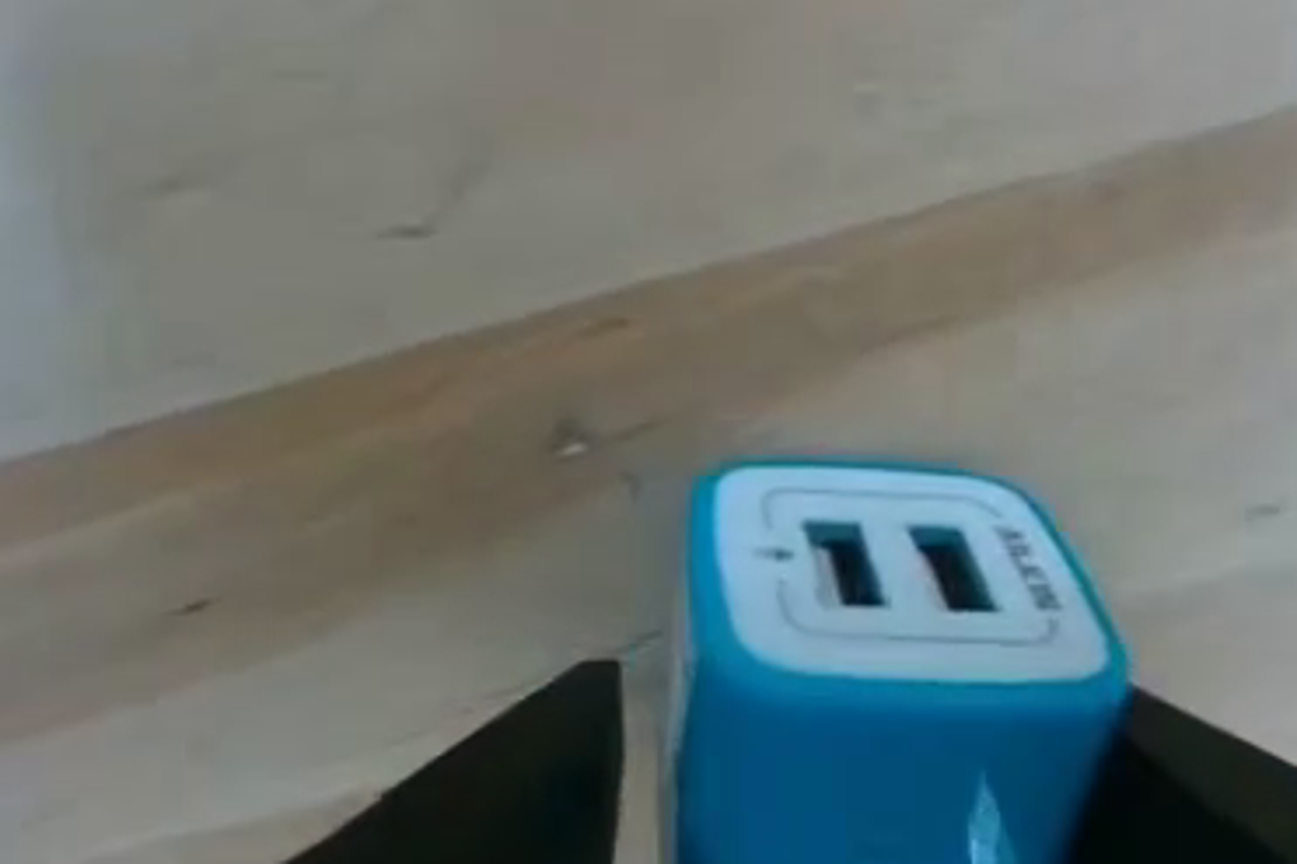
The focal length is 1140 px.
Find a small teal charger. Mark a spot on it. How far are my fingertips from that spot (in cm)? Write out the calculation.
Where the fingertips would meet: pixel (835, 698), depth ≈ 11.0 cm
Small teal charger: pixel (903, 687), depth ≈ 7.7 cm
Forward = object depth - fingertip depth = 7.7 - 11.0 = -3.3 cm
Right of the fingertips ≈ 0.2 cm
Down from the fingertips ≈ -0.6 cm
Distance = √(forward² + right² + down²) = √((-3.3)² + 0.2² + (-0.6)²) = 3.4 cm
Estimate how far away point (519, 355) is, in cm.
9.2
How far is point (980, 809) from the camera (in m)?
0.081
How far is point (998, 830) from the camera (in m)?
0.082
